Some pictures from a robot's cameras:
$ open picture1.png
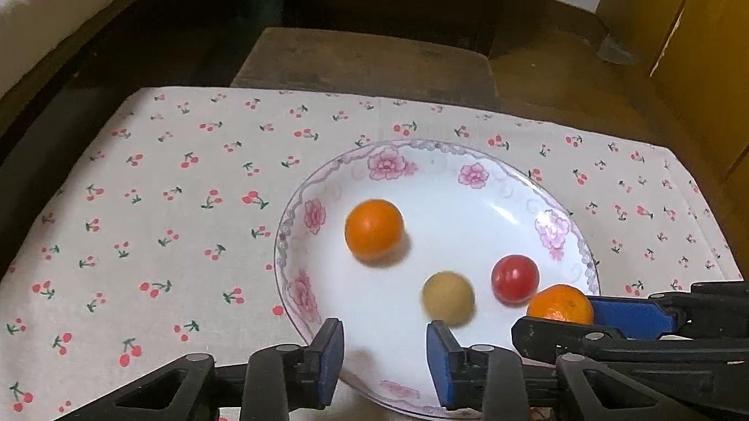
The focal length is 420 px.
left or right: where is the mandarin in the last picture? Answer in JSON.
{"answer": "right"}
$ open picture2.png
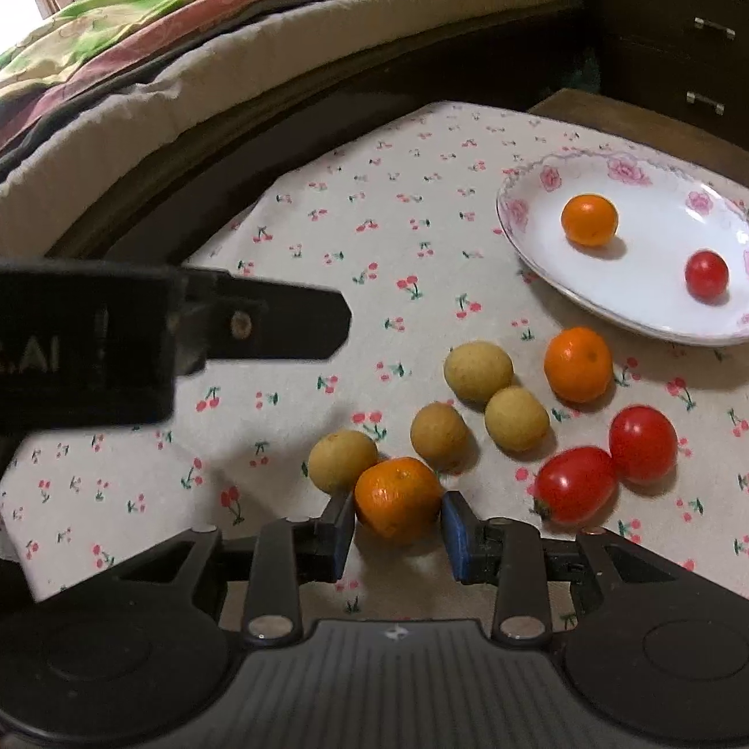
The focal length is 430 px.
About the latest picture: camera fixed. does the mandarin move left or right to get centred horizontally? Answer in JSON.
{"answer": "left"}
